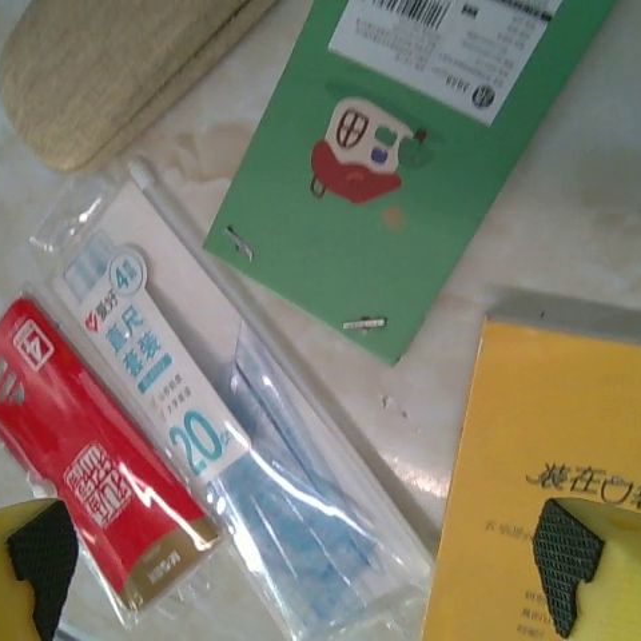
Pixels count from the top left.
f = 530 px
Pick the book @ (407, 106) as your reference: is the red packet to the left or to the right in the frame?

left

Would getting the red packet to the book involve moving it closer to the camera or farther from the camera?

closer

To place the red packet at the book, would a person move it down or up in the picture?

up

